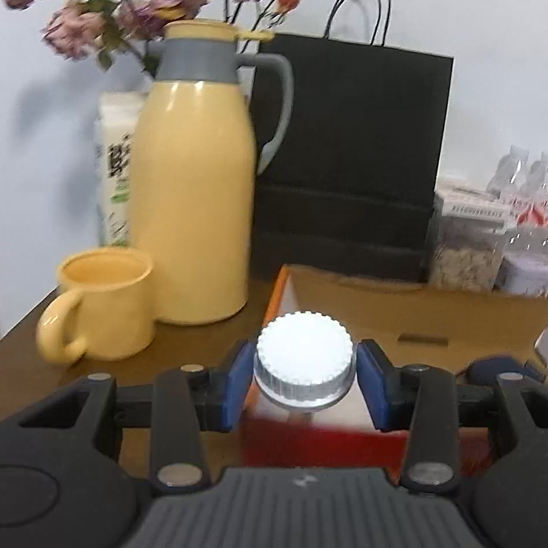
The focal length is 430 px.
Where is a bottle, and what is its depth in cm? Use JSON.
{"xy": [304, 355], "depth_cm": 13.1}
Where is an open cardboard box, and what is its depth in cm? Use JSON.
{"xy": [424, 315], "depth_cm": 43.0}
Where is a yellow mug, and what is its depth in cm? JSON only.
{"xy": [109, 303], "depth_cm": 34.6}
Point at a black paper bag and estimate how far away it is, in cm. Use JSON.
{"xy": [356, 160], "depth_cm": 54.1}
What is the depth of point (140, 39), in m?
0.442
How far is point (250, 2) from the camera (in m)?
0.566
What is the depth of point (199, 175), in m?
0.398
